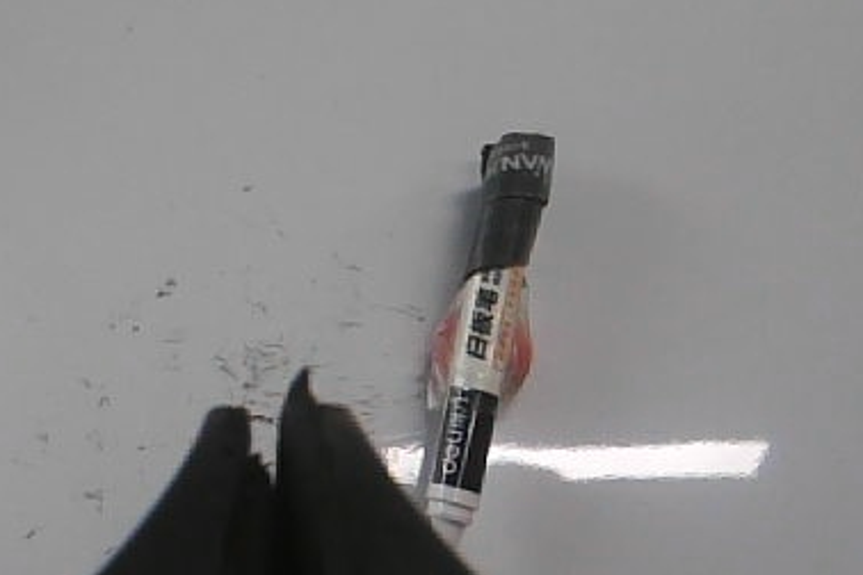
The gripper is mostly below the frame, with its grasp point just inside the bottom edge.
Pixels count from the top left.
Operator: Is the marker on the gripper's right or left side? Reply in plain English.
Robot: Relative to the end effector, the marker falls on the right.
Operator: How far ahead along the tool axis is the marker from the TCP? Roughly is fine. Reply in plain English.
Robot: The fingertips would draw level with the marker after a forward move of 7 inches.
